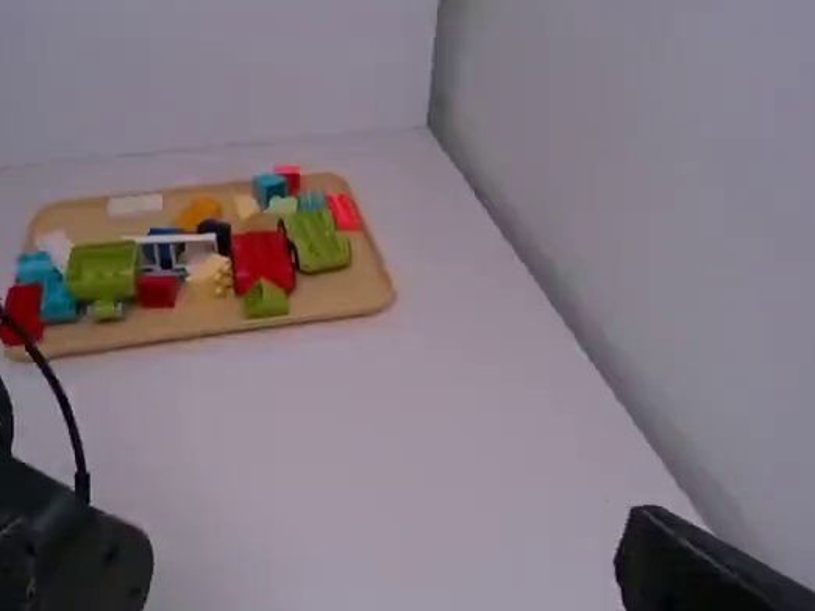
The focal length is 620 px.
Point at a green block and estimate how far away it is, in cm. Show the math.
Location: (264, 300)
Edges: (241, 300), (286, 295)
Span in the image = sqrt((286 - 241)**2 + (300 - 295)**2) = 45 px
True span ~ 4.4 cm
Distance from the camera = focal length * true span / span in the image = 620 * 4.4 / 45 = 60.6 cm
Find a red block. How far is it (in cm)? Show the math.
Location: (156, 289)
Edges: (138, 291), (177, 291)
Span in the image = 177 - 138 = 39 px
True span ~ 3.8 cm
Distance from the camera = focal length * true span / span in the image = 620 * 3.8 / 39 = 60.4 cm
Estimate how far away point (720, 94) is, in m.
0.410
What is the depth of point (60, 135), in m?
0.824
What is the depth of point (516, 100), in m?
0.683
